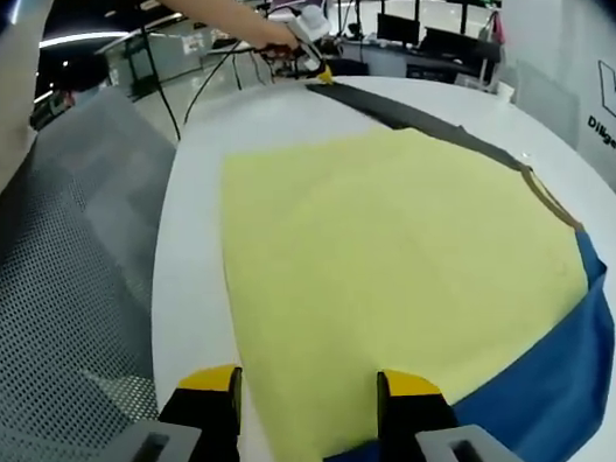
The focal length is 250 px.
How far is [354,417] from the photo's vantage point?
0.101 metres

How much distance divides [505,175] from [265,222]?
12.32 inches

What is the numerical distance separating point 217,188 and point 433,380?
25.2 cm

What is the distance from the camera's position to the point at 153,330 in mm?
141

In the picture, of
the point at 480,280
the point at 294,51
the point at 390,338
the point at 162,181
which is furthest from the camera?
the point at 294,51

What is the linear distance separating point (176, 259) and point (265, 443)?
0.154 metres

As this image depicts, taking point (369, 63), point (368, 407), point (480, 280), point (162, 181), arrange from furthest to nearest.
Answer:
point (369, 63)
point (162, 181)
point (480, 280)
point (368, 407)

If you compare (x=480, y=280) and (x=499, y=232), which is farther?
(x=499, y=232)

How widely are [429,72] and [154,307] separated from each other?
2.488m

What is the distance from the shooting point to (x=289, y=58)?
433 mm

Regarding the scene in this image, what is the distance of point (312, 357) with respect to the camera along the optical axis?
0.126 meters

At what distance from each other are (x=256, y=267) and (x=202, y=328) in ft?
0.187

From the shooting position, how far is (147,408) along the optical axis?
0.105 meters

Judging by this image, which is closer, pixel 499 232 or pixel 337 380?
pixel 337 380

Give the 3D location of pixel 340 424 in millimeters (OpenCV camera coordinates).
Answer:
(17, 99, 99)

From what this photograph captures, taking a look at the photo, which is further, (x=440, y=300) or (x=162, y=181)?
(x=162, y=181)

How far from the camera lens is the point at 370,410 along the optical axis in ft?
0.337

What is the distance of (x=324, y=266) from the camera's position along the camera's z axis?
16.9 cm

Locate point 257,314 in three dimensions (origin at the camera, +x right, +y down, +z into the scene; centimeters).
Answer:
(-3.2, 5.2, 14.7)

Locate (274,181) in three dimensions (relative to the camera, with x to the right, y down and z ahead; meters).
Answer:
(-0.033, -0.050, 0.242)

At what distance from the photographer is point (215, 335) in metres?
0.139

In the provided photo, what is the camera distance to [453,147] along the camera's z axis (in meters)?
0.288

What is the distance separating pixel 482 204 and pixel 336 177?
0.507ft
